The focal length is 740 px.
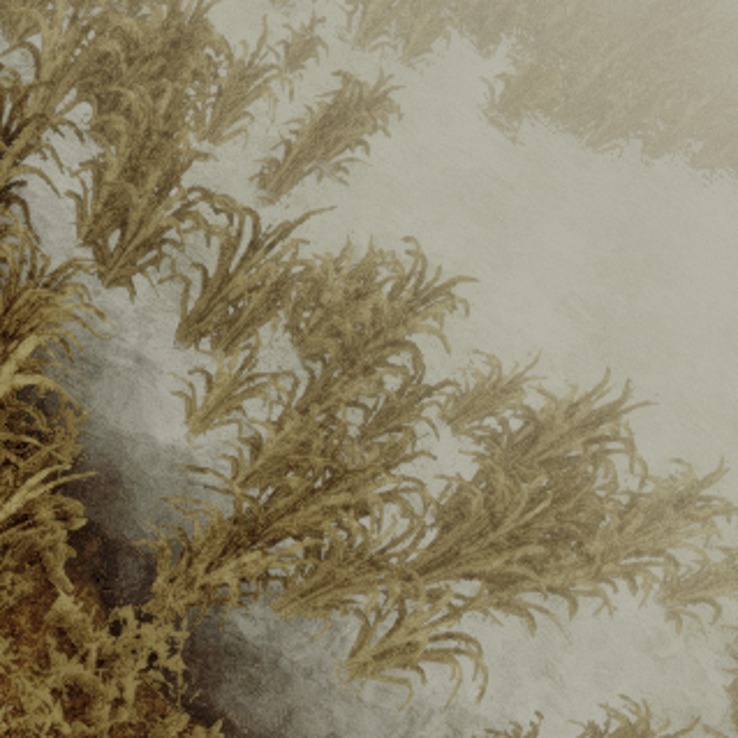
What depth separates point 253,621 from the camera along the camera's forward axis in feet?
17.8

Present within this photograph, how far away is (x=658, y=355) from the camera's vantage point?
12127 mm

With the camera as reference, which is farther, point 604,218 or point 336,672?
point 604,218

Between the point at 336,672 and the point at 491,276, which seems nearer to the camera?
the point at 336,672

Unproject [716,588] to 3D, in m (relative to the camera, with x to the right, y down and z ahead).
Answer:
(3.17, 2.08, 7.90)

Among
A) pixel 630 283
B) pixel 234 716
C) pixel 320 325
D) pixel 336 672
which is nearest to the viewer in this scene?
pixel 234 716

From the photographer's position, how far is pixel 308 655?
559 centimetres

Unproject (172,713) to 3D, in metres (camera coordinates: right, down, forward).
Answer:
(-1.27, 2.19, 4.60)

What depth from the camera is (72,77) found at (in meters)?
5.93

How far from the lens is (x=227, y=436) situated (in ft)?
20.3

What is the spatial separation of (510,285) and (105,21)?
6.64 m

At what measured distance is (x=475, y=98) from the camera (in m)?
13.4

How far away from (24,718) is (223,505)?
2.24 meters

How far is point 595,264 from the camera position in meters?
12.6

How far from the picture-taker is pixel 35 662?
427 cm

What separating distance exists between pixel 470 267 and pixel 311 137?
3673 mm

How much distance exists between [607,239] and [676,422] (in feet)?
11.3

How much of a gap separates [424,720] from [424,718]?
16mm

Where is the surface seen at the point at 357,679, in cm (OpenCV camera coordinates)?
(-14, 227, 558)

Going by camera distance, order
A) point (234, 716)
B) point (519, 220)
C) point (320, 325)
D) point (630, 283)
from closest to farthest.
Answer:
point (234, 716)
point (320, 325)
point (519, 220)
point (630, 283)

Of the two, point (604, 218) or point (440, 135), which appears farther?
point (604, 218)

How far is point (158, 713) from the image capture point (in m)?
4.59

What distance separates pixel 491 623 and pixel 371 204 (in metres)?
5.34
